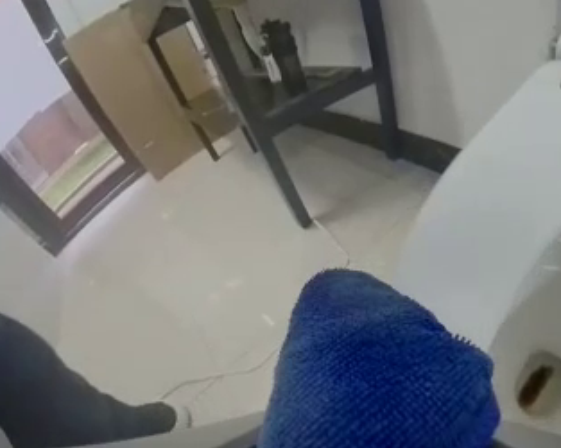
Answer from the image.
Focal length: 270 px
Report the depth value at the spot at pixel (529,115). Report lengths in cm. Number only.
17.2
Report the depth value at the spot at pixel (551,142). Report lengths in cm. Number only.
15.2
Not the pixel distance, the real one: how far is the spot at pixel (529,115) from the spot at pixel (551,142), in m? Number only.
0.036
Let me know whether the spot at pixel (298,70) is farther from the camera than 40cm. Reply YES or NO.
YES
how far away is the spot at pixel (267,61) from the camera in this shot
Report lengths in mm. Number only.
782
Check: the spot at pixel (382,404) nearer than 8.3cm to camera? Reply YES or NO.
YES
